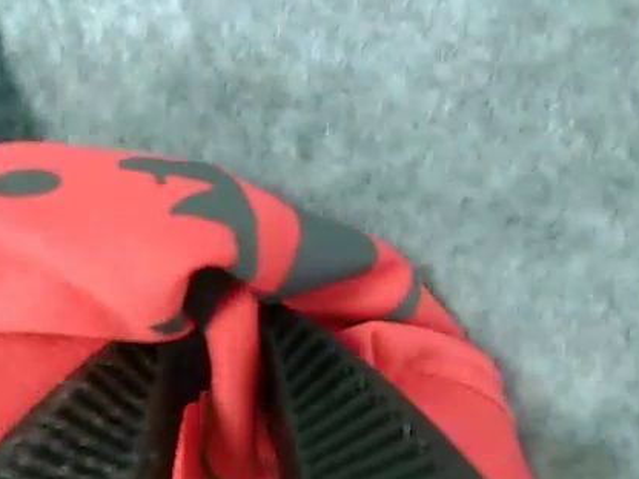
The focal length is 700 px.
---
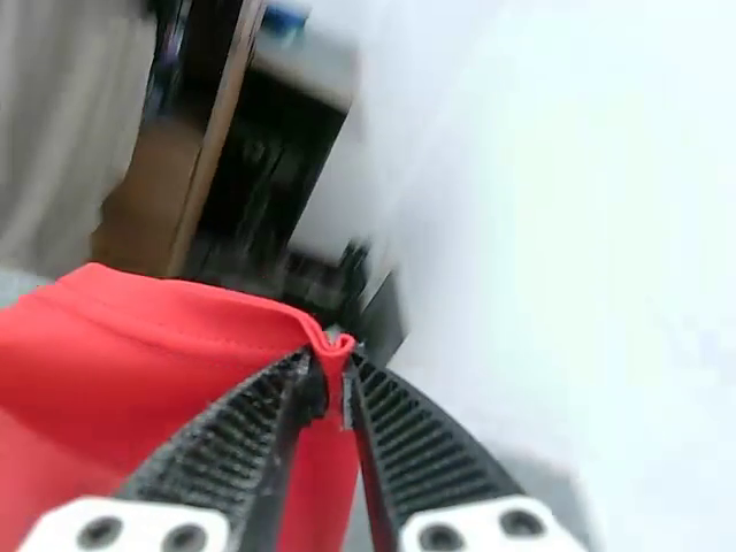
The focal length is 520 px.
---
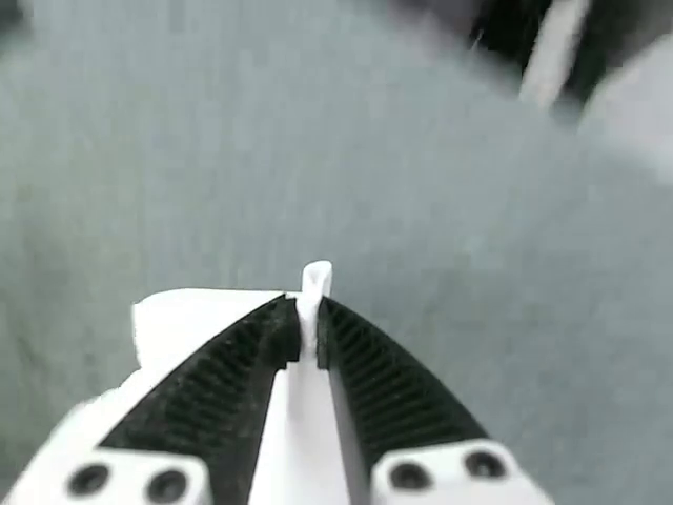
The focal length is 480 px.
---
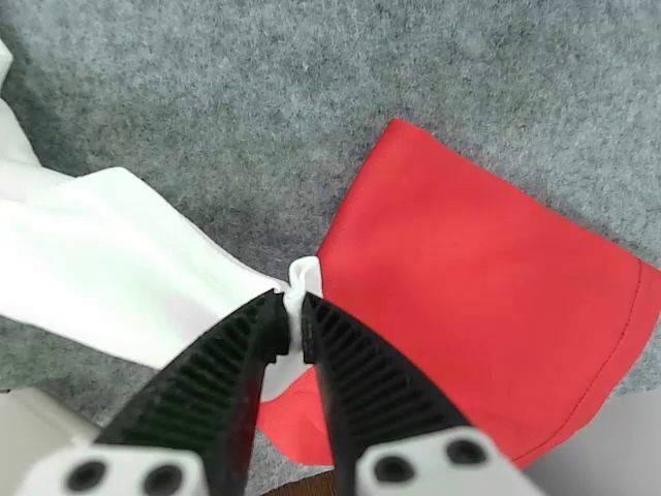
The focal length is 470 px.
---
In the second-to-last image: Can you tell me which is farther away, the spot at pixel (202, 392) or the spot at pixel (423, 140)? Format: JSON {"answer": "spot at pixel (423, 140)"}
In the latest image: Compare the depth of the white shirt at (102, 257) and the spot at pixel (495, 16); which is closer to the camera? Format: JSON {"answer": "white shirt at (102, 257)"}
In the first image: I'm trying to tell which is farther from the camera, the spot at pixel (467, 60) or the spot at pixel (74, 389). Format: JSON {"answer": "spot at pixel (467, 60)"}
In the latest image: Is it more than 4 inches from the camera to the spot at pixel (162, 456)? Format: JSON {"answer": false}
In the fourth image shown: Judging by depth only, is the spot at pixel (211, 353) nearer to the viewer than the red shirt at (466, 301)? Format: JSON {"answer": true}
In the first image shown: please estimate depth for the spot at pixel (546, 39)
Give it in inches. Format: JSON {"answer_in": 5.3}
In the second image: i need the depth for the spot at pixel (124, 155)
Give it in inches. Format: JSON {"answer_in": 34.7}
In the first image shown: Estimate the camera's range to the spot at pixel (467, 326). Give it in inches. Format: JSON {"answer_in": 5.7}
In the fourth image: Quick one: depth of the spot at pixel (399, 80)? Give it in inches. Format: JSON {"answer_in": 7.4}
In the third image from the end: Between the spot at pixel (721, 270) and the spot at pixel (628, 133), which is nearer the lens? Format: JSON {"answer": "spot at pixel (721, 270)"}
